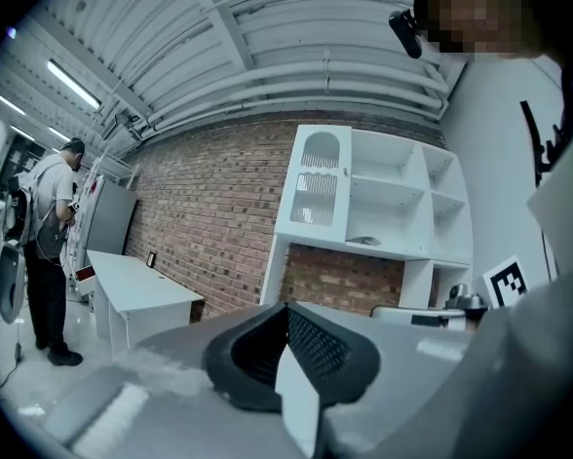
> Say which is more distant from the camera: point (370, 244) or point (378, 132).
point (378, 132)
> Say which is more distant from the camera: point (276, 175) or point (192, 136).
point (192, 136)
> Say which is more distant from the camera: point (377, 248) or point (272, 156).
point (272, 156)
> Estimate the camera's range to point (239, 234). Measure in inches.
38.8
> What's the 3D distance point (272, 156) to point (370, 244) (inches)?
36.9
